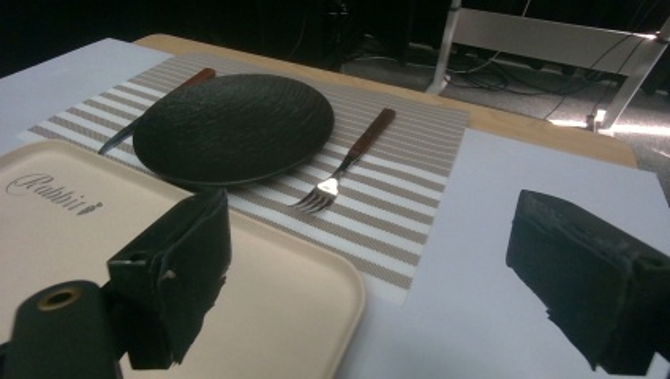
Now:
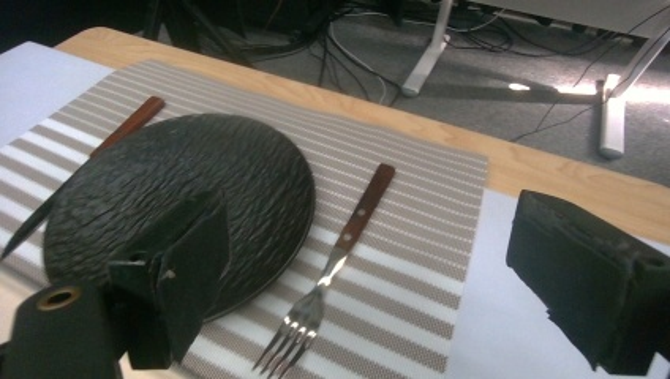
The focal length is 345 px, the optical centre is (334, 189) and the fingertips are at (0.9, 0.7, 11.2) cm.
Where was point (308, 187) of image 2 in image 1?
[330, 114]
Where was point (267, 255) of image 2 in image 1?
[295, 149]
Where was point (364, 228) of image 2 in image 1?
[370, 145]
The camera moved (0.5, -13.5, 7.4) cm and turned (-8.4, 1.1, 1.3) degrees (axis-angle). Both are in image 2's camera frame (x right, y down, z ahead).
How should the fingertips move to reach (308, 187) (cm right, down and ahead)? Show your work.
In image 1: (330, 114)
Lens distortion: small
Without the rotation = (330, 114) rotated by (8.4, -1.1, -1.3) degrees = (321, 59)
Shift in y = 59 - 187 = -128 px
Pixels from centre = 59 - 189 = -130 px
Depth = (focal length * move down - pixels from centre * move ahead) / shift = (345 * (-13.5) - (-130) * 7.4) / (-128) = (-4657.5 - (-962)) / (-128) = -3695.5 / (-128) = 28.9 cm
Right of the camera = (x - centre x) * depth / focal length = (308 - 334) * 28.9 / 345 = -2.2 cm
Down from the camera = (y - centre y) * depth / focal length = (187 - 189) * 28.9 / 345 = -0.2 cm
Offset = (right, down, depth) - fingertips = (-2.2, -0.2, 28.9) - (0.9, 0.7, 11.2) = (-3.1, -0.9, 17.7) cm
Between the fingers? no
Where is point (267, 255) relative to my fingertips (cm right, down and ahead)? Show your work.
In image 1: (295, 149)
Lens distortion: small
Without the rotation = (295, 149) rotated by (8.4, -1.1, -1.3) degrees = (286, 97)
Shift in y = 97 - 255 = -158 px
Pixels from centre = 97 - 189 = -92 px
Depth = (focal length * move down - pixels from centre * move ahead) / shift = (345 * (-13.5) - (-92) * 7.4) / (-158) = (-4657.5 - (-680.8)) / (-158) = -3976.7 / (-158) = 25.2 cm
Right of the camera = (x - centre x) * depth / focal length = (267 - 334) * 25.2 / 345 = -4.9 cm
Down from the camera = (y - centre y) * depth / focal length = (255 - 189) * 25.2 / 345 = 4.8 cm
Offset = (right, down, depth) - fingertips = (-4.9, 4.8, 25.2) - (0.9, 0.7, 11.2) = (-5.8, 4.1, 14.0) cm
Between the fingers? no
